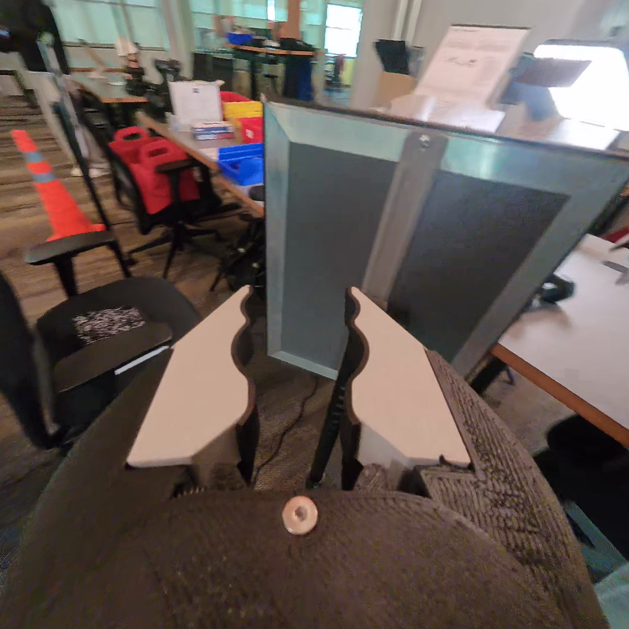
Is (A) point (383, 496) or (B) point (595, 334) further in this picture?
(B) point (595, 334)

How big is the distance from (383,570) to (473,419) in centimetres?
4.3

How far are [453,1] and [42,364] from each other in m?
6.416

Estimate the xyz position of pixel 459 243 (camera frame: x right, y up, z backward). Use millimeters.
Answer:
(114, 57, -236)

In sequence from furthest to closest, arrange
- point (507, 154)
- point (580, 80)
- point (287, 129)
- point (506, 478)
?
point (580, 80) > point (287, 129) > point (507, 154) > point (506, 478)

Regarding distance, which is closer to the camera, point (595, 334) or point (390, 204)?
point (390, 204)

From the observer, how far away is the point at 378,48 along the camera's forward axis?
2.360 metres

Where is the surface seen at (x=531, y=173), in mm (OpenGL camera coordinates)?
(139, 91, -196)

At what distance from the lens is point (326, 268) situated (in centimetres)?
29.4

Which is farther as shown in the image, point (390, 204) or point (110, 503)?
point (390, 204)

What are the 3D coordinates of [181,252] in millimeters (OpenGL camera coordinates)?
(-995, 461, -2115)

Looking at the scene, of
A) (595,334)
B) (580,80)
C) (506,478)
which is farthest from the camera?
(580,80)

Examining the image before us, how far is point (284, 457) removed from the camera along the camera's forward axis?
1.150 meters

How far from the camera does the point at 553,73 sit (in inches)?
29.79

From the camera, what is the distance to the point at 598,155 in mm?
181

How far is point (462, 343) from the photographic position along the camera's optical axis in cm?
29.7

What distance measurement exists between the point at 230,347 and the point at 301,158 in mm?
196

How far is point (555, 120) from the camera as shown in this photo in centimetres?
97.3

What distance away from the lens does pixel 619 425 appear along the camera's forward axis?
19.32 inches

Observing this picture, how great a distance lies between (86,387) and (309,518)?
3.095 feet

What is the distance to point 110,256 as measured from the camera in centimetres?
201.2

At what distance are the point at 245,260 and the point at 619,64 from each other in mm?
1603

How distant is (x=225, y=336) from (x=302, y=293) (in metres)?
0.230
